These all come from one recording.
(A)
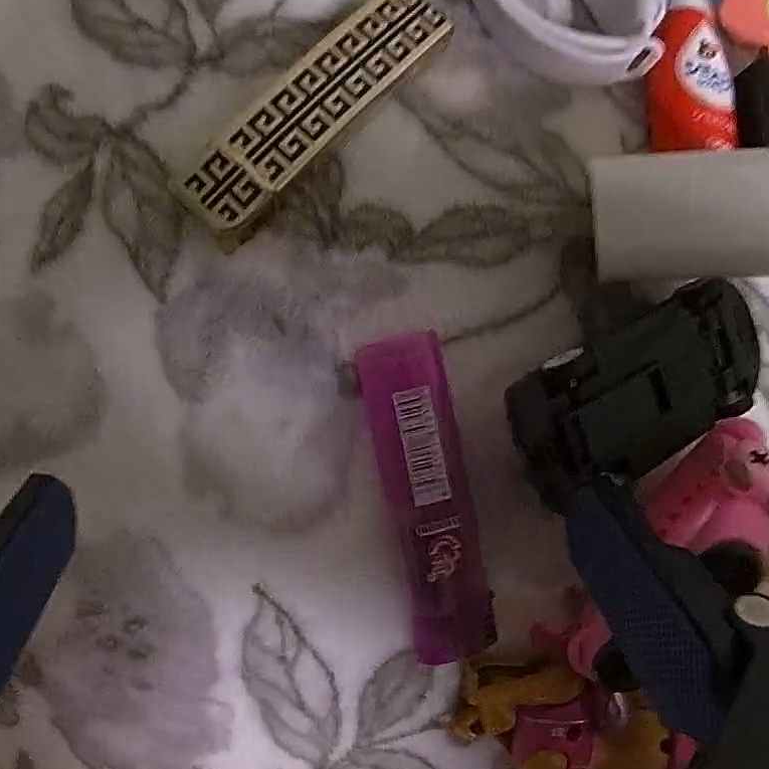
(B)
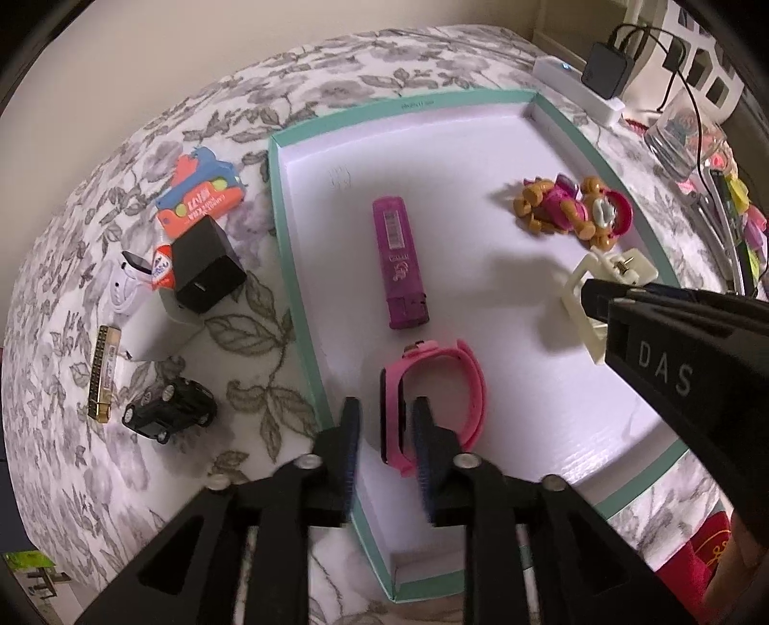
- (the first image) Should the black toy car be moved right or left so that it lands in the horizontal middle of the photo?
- Left.
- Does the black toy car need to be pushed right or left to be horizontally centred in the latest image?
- Right.
